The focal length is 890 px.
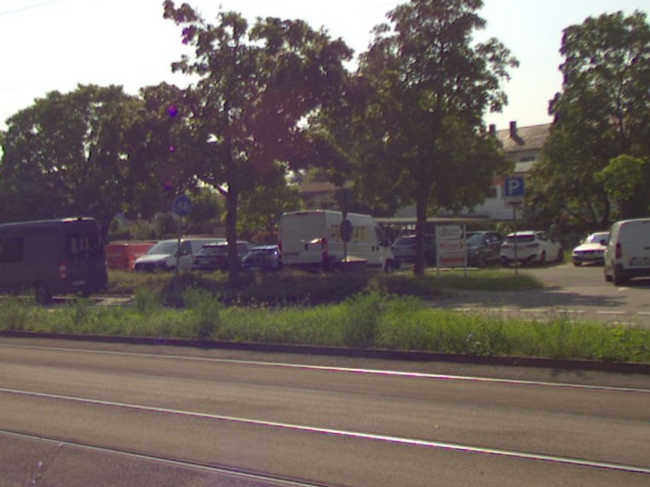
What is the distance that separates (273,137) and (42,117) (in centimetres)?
3987

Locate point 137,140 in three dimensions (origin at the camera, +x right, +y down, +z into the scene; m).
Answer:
(-6.00, -3.23, 27.87)

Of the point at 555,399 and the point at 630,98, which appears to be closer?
the point at 555,399

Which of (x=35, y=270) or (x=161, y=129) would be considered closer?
(x=35, y=270)

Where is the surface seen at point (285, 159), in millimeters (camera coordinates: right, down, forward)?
(-1230, -2418, 26485)

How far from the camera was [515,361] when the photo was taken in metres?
10.6

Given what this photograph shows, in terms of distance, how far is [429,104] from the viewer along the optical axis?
31.4m

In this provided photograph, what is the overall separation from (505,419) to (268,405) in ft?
7.34

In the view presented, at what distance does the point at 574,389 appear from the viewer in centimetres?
944

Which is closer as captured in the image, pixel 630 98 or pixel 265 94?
pixel 265 94

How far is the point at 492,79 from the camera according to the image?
2966 cm

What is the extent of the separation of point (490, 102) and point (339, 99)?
5.21 meters

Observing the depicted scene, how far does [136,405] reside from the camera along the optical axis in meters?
8.95

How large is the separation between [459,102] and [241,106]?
8.64 m

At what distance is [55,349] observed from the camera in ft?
46.9

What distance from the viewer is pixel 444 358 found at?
1101 cm

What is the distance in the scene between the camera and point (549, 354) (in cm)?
1063

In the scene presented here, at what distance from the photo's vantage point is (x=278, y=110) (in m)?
25.0

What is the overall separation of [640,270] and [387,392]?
17.8 metres

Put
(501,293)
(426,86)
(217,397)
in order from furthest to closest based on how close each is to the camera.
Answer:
(426,86)
(501,293)
(217,397)

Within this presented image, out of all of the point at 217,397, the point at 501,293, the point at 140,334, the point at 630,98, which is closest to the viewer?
the point at 217,397

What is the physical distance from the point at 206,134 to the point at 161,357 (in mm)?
15859

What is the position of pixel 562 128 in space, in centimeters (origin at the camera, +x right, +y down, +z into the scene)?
(1279, -622, 5272)
